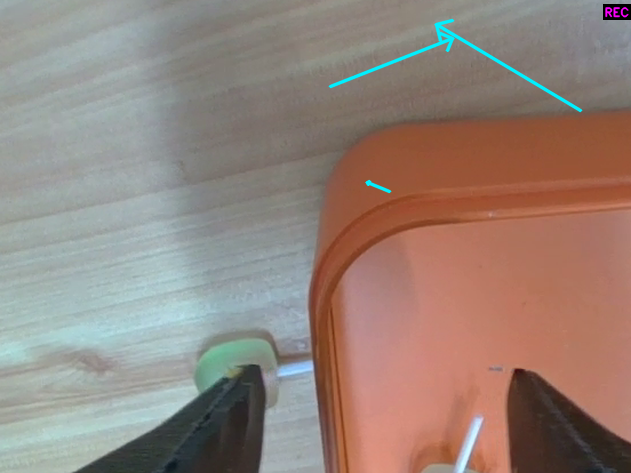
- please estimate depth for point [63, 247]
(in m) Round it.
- Approximately 0.20 m.
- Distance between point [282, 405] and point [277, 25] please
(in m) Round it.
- Around 0.10 m, point to point.
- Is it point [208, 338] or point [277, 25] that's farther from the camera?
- Point [208, 338] is more distant.
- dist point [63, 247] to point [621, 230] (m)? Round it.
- Close to 0.14 m.
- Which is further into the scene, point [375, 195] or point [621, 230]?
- Point [621, 230] is the more distant one.
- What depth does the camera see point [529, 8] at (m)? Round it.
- Point [529, 8] sits about 0.17 m away.
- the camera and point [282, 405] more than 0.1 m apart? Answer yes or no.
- Yes
